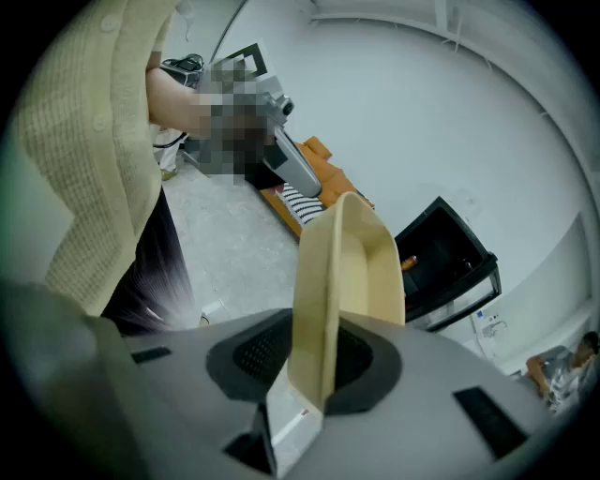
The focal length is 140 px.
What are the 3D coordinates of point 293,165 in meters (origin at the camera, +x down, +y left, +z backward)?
(-0.074, 0.008, -0.132)

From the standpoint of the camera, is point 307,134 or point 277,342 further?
point 307,134

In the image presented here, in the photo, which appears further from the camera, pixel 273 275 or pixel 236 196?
pixel 236 196

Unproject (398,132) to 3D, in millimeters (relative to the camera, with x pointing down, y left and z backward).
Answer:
(-954, -862, -934)

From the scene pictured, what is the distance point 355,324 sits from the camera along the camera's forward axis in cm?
7.3

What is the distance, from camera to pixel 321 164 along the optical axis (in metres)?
1.362

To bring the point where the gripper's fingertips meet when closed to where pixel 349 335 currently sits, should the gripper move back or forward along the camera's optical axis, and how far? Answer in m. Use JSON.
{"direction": "back", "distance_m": 0.039}

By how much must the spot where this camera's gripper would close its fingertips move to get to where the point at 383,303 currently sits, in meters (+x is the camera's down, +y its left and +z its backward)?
(0.024, -0.104, -0.040)

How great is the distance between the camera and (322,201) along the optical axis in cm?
134.7

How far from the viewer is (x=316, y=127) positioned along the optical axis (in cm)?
144.2

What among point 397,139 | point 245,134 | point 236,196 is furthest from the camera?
point 236,196

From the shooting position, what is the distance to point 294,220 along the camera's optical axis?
1.148 meters

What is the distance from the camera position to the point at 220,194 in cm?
126.9

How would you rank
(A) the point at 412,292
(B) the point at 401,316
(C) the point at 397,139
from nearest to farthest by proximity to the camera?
1. (B) the point at 401,316
2. (A) the point at 412,292
3. (C) the point at 397,139

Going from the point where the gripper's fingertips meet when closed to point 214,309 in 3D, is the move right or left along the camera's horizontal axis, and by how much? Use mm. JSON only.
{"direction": "left", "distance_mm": 488}

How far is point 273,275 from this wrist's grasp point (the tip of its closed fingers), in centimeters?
94.5

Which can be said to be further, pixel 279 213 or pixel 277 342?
pixel 279 213

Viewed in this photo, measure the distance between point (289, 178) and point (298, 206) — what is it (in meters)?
0.990

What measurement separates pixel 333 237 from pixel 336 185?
133.9 centimetres

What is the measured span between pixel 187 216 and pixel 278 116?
119.5cm

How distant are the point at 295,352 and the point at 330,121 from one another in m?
1.898

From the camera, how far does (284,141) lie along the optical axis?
4.69 inches

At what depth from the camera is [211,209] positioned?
1.100 metres

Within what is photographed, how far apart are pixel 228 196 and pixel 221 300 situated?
3.352 ft

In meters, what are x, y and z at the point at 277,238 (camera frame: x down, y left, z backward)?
(-0.006, 0.222, -1.273)

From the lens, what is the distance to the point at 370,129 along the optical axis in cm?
108.5

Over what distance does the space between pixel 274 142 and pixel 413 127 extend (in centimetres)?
150.2
